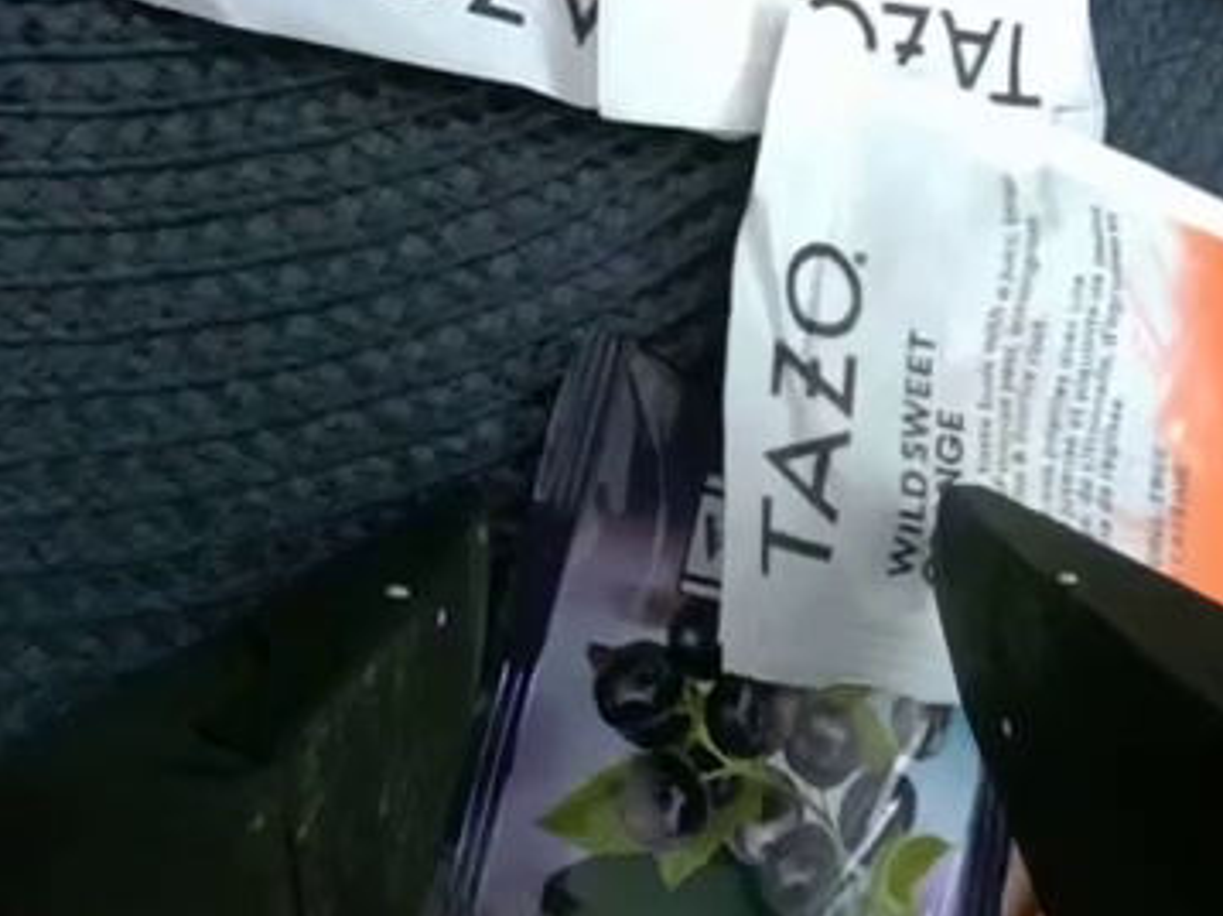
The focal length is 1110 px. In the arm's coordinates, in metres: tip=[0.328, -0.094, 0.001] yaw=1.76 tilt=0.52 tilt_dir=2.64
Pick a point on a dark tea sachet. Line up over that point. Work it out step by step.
Dark tea sachet: pixel (753, 777)
Spot straight below the gripper: (709, 533)
Gap right in the picture ~ 0.005 m
Gap up in the picture ~ -0.024 m
Picture right, in the arm's axes = (cos(yaw), sin(yaw)) = (cos(1.76), sin(1.76)) = (-0.188, 0.982)
Picture up, in the arm's axes = (-sin(yaw), cos(yaw)) = (-0.982, -0.188)
Move = gap right * picture right + gap up * picture up = 0.005 * (-0.188, 0.982) + (-0.024) * (-0.982, -0.188) = (0.023, 0.009) m
Target = tip + move = (0.328, -0.094) + (0.023, 0.009) = (0.351, -0.085) m
Length of the move = sqrt(0.023**2 + 0.009**2) = 0.025 m
Lined up before moving (within 0.02 m)? 0.025 >= 0.02, so no
